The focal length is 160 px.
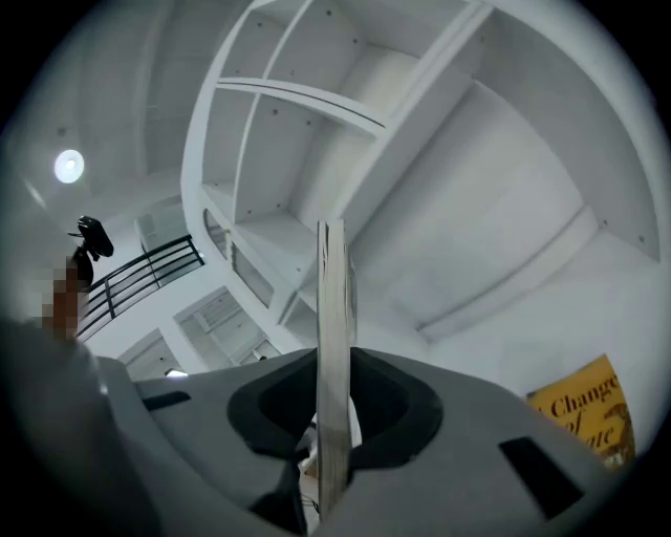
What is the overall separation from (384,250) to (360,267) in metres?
0.124

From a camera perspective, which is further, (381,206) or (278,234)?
(278,234)

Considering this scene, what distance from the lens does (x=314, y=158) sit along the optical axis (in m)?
0.472

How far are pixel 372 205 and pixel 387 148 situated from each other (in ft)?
0.613

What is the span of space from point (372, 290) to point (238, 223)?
52.3 centimetres

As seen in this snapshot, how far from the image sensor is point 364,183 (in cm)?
22.8

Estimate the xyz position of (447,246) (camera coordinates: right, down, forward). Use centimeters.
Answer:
(30.9, -6.4, 39.0)

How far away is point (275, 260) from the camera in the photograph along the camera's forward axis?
1.479ft

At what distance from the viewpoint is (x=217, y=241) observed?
0.638 m

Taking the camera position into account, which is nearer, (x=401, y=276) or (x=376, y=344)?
(x=376, y=344)

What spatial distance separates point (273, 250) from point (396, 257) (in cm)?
39.3

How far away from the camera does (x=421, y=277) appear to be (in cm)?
47.3

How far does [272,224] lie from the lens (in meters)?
0.534

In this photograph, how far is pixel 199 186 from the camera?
505 mm

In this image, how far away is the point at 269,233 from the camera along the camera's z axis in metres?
0.507

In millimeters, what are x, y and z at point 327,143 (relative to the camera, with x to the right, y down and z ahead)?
(-30, -400, 423)

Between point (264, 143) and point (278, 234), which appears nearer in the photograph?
point (264, 143)

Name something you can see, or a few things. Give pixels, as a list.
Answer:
- yellow book (582, 414)
